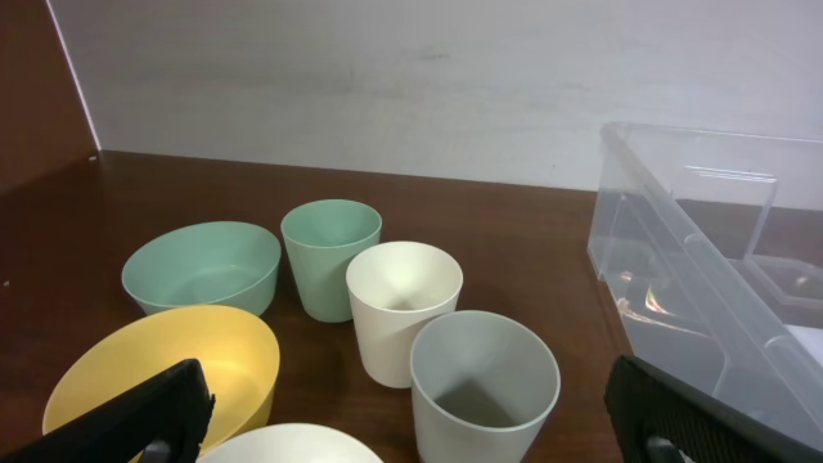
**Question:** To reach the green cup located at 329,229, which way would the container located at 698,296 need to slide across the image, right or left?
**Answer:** Left.

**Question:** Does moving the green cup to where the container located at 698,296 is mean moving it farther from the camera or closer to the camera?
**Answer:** Closer.

